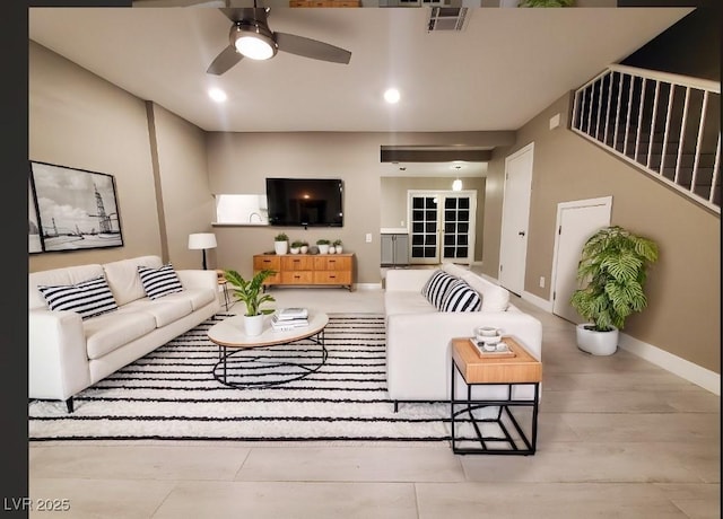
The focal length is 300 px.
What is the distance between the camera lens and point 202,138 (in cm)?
481

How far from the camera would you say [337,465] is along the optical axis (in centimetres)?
145

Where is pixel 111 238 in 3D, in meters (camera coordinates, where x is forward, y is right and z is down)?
(3.14, -2.61, -0.22)

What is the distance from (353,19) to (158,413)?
2.96 m

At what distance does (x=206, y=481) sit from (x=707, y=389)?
3150 millimetres

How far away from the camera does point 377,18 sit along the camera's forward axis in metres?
2.18

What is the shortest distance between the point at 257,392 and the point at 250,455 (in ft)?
1.90

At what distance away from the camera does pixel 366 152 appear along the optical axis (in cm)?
488

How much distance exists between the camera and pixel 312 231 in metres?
5.07

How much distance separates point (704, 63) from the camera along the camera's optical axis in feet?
9.27

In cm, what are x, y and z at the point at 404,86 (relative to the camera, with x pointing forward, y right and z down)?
(320, 46, -184)

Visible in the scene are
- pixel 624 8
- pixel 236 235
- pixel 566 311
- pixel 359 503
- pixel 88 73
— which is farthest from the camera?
pixel 236 235

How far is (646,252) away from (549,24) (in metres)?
1.89

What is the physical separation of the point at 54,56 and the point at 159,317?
2412 mm

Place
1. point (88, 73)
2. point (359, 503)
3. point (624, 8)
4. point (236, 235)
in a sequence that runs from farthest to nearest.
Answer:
point (236, 235)
point (88, 73)
point (624, 8)
point (359, 503)

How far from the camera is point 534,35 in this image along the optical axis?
2.35 meters

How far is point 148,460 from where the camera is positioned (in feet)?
4.88

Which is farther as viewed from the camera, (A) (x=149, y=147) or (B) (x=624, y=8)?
(A) (x=149, y=147)

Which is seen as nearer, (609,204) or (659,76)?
(659,76)

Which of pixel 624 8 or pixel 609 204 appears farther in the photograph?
pixel 609 204

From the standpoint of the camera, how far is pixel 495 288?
2.05 m

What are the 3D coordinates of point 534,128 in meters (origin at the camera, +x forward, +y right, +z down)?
(4.18, 2.41, -1.83)

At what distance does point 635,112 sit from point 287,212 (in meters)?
4.75
